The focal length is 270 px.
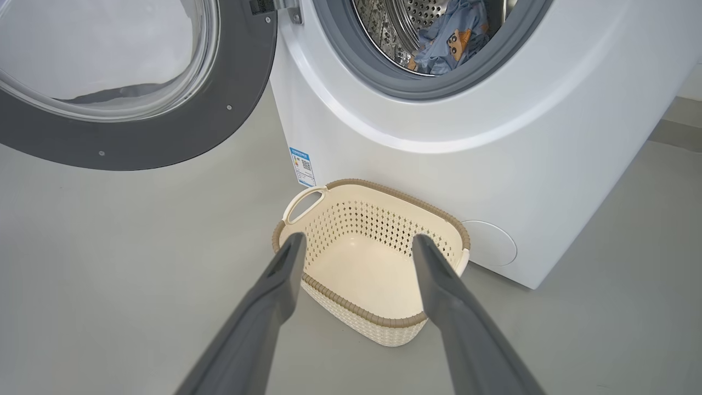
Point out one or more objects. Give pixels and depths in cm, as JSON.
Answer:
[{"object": "clothes", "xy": [443, 38], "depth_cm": 40.9}, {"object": "steel drum", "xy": [395, 22], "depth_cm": 60.1}]

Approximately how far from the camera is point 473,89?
1.088ft

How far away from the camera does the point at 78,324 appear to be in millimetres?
475

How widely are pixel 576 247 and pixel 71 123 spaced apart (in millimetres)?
843

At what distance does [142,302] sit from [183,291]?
8.0 centimetres

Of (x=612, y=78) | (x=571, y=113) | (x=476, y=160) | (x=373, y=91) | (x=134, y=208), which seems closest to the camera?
(x=612, y=78)

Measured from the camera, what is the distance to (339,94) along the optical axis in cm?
46.4

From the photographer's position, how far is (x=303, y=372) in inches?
15.39

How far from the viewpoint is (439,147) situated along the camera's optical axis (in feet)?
1.297

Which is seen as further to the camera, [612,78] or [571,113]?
[571,113]

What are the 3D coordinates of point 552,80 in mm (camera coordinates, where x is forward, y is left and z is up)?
(276, -213, 124)

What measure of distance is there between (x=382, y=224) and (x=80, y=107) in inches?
18.98

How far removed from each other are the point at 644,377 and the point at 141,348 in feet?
2.501

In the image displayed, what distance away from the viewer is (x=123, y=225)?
0.677 meters

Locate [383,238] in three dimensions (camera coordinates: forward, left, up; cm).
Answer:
(54.1, -6.4, -8.2)

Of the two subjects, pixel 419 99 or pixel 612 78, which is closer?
pixel 612 78

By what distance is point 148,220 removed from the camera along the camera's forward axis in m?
0.684

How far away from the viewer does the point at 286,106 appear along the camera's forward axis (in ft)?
1.799
